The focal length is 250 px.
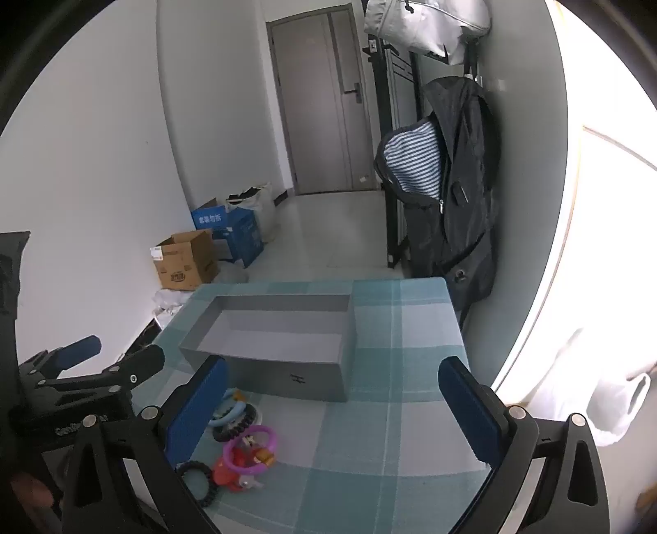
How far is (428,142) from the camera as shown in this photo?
0.349 metres

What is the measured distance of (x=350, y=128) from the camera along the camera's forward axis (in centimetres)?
201.3

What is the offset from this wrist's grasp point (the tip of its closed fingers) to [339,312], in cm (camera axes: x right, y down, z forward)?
(0.3, -0.5, 15.6)

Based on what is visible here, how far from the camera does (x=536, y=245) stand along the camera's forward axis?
0.252m

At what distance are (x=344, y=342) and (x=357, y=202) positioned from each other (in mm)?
1986

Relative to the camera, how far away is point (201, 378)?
0.077 m

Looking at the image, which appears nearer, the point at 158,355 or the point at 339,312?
the point at 158,355

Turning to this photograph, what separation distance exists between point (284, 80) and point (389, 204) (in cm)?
194.5

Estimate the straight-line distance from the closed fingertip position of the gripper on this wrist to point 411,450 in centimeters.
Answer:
12.9

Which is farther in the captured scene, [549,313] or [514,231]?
[514,231]

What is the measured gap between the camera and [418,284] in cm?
36.6

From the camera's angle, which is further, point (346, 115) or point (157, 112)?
point (346, 115)

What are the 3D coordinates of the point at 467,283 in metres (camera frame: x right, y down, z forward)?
(0.229, -0.002, 0.400)

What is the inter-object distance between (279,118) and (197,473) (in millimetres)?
2570

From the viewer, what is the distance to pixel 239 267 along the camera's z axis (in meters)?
1.231

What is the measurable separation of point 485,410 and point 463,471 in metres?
0.150

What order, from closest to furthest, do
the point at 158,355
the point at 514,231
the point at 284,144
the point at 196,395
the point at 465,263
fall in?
the point at 196,395
the point at 158,355
the point at 514,231
the point at 465,263
the point at 284,144

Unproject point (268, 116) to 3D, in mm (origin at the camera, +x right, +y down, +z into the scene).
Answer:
(-625, -1554, 1906)

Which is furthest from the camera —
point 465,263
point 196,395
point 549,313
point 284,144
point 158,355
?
point 284,144

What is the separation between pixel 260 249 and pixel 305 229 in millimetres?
364

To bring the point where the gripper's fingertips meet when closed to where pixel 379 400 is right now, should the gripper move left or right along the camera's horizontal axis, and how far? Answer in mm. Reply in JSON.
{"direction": "right", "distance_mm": 41}

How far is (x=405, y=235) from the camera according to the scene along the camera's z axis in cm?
122.2

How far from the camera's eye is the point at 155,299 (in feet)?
3.126

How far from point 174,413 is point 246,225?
4.542ft

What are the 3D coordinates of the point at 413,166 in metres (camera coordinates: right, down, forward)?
(0.125, -0.192, 0.365)

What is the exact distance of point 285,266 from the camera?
1.311m

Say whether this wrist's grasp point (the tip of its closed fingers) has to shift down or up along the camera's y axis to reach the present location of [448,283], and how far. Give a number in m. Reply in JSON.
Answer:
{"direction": "up", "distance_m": 0.038}
